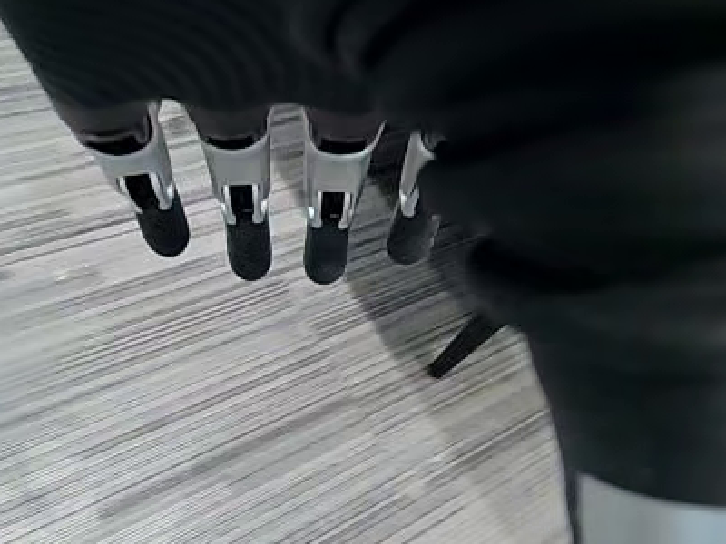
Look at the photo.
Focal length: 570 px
1. Estimate depth: point (216, 316). In cm, please.
67.6
2. What depth would a depth sensor at the camera report for point (683, 118) in cm?
5.4
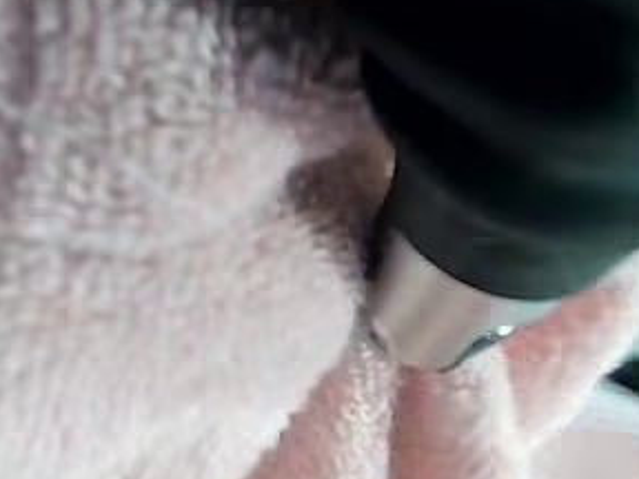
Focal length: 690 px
3. Estimate depth: point (435, 364). In cm, please.
9.8
4. What depth would a depth sensor at the camera report for point (45, 398) in cm?
9.5
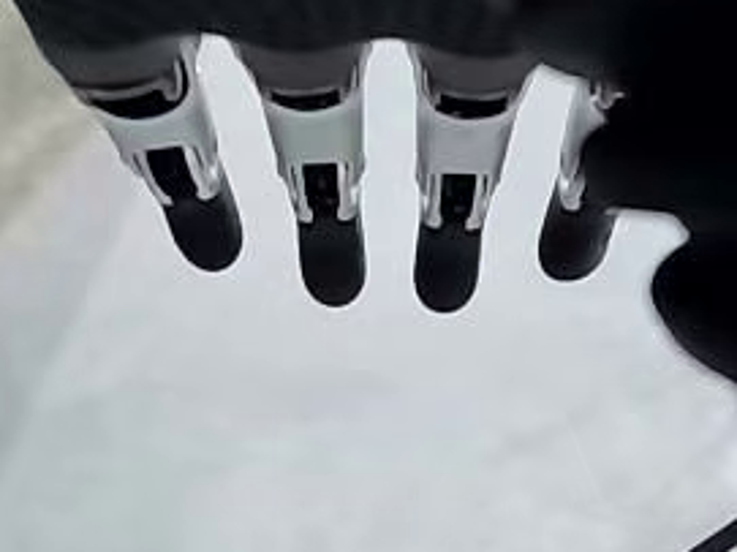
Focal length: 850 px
5. Estimate depth: point (172, 14). In cm, please.
8.8
6. What depth would a depth sensor at the camera report for point (36, 12) in cm?
9.3
